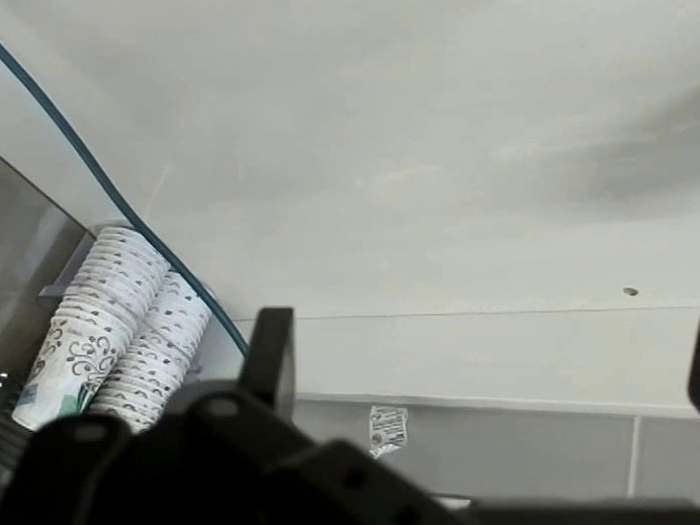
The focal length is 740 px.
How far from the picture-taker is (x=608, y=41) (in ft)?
1.578

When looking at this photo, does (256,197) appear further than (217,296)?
No

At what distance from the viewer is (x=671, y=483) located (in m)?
0.651

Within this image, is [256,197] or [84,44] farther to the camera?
[256,197]

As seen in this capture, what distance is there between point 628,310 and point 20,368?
25.33 inches

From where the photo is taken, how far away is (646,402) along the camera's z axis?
0.691 meters

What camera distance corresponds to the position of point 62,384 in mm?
765

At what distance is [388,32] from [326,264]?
0.344m

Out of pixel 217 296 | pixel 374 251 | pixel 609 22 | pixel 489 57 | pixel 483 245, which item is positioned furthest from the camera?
pixel 217 296

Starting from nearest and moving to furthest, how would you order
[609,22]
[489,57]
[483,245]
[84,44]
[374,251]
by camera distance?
[609,22] → [489,57] → [84,44] → [483,245] → [374,251]

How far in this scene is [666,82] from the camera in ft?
1.620

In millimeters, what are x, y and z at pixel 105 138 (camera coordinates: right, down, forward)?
(-240, -122, 730)

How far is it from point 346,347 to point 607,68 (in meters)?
0.480

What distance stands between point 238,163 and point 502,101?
0.271 meters

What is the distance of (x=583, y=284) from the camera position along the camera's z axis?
0.714m

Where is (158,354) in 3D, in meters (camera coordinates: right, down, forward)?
(-0.222, 0.107, 0.859)

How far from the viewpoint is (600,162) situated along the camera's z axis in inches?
22.54

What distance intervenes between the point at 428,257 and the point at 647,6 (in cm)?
35.0

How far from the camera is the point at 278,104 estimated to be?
62.1cm

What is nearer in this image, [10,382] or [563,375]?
[563,375]

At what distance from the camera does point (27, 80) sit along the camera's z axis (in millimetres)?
588

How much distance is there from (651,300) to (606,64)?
293mm

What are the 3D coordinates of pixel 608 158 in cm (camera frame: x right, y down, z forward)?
(19.7, -8.0, 56.6)
